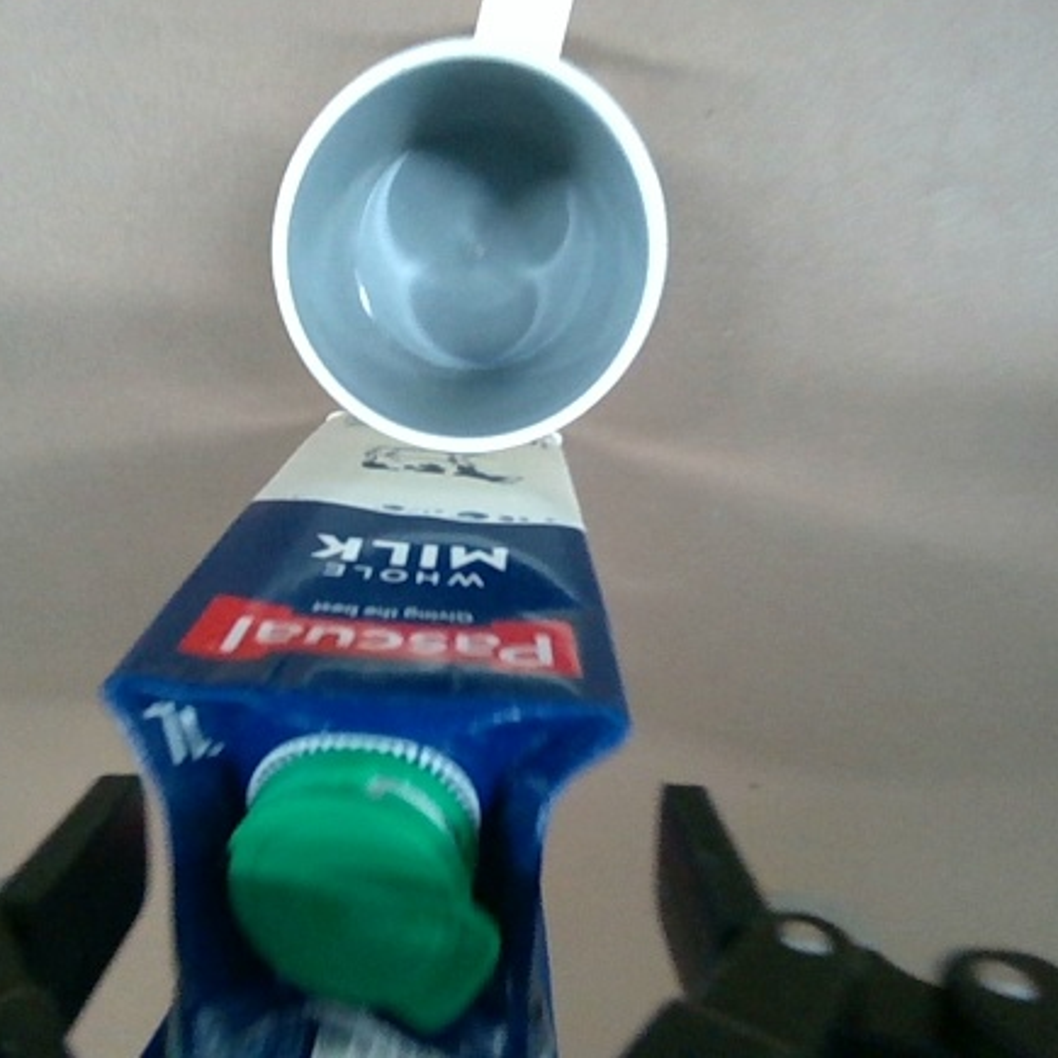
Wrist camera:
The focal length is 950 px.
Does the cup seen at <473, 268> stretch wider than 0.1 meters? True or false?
false
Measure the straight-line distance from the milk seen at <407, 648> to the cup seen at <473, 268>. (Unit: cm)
17.0 centimeters
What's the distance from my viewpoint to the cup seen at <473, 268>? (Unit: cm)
27.4 centimeters
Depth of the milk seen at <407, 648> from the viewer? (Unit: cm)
12.7 centimeters
